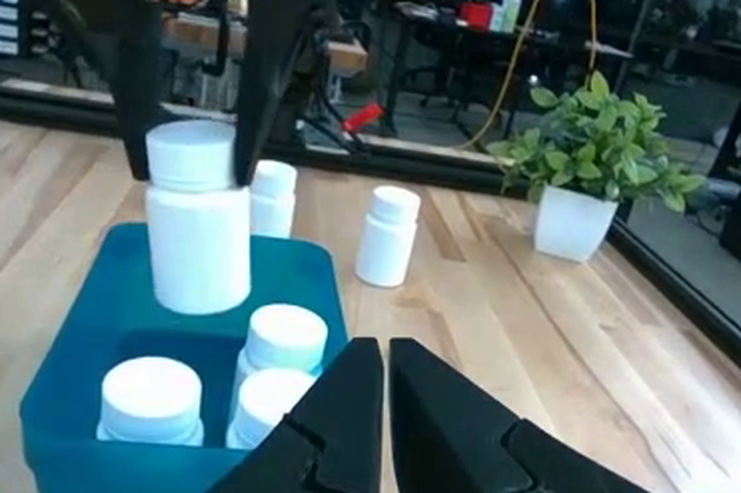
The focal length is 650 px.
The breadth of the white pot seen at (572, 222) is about 0.062 metres.
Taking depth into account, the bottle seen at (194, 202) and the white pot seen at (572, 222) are 0.445 metres apart.
